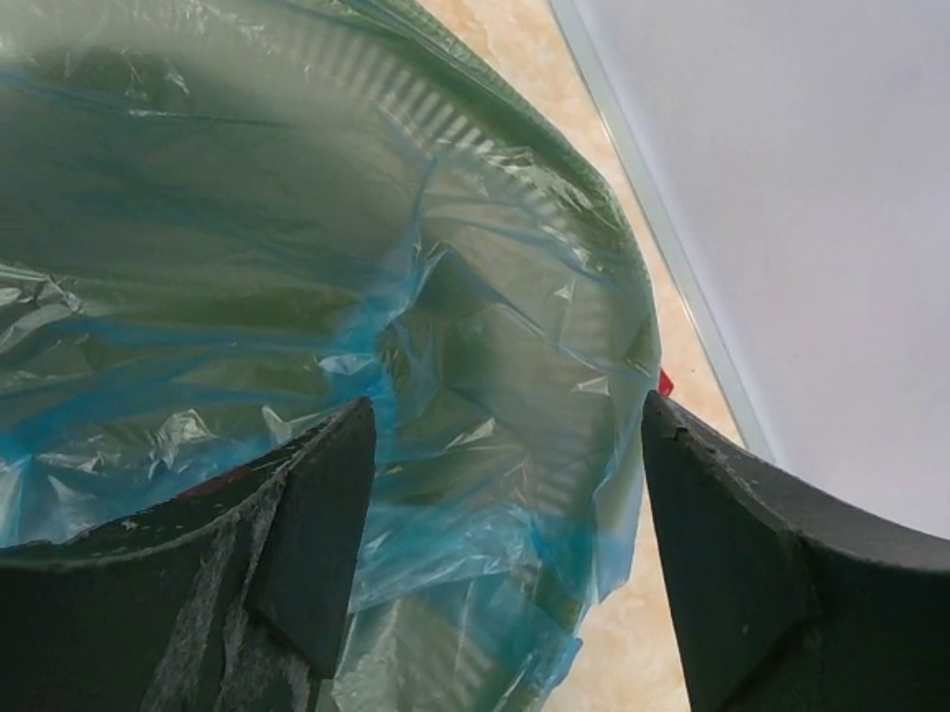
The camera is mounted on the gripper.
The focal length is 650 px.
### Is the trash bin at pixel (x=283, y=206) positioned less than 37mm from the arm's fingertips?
No.

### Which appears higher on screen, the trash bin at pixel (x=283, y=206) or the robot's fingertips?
The trash bin at pixel (x=283, y=206).

